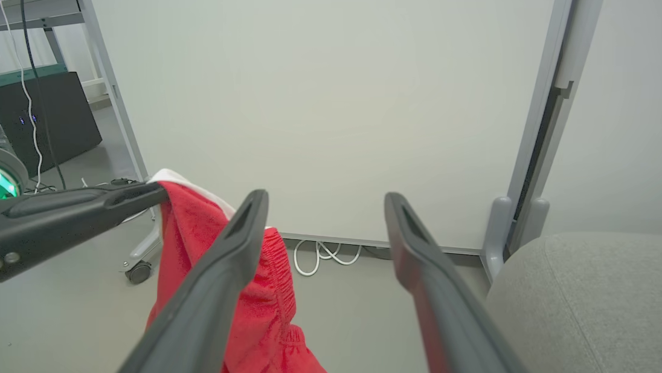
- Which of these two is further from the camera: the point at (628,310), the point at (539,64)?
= point at (539,64)
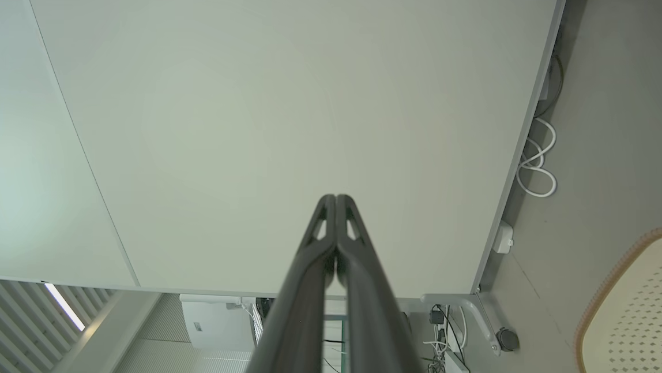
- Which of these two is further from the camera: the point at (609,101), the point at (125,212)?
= point at (125,212)
